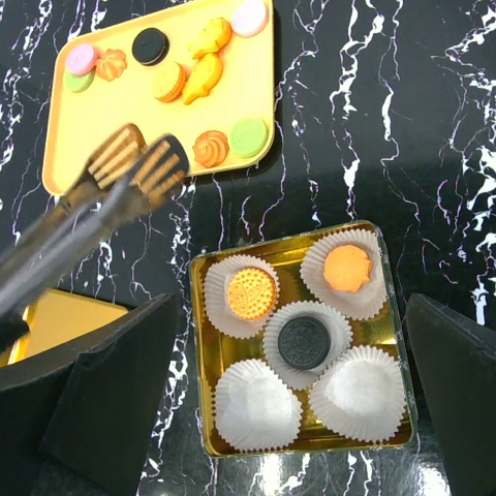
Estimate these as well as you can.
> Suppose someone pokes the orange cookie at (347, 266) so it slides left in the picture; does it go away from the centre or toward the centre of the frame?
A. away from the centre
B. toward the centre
B
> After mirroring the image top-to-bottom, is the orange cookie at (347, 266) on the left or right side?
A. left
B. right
B
